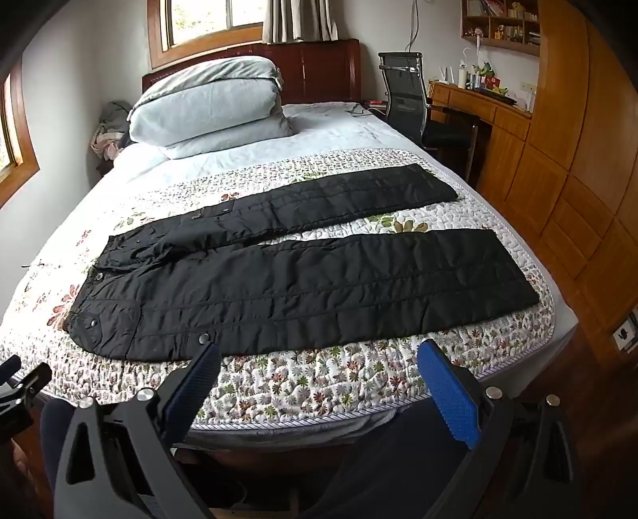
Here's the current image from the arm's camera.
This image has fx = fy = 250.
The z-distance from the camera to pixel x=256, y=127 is 942 millimeters.
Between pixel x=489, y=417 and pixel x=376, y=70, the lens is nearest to pixel x=489, y=417.
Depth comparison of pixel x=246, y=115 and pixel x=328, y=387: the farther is pixel x=246, y=115.
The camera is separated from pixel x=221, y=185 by 724 millimeters.
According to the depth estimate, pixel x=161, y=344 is 313 millimeters from the camera.
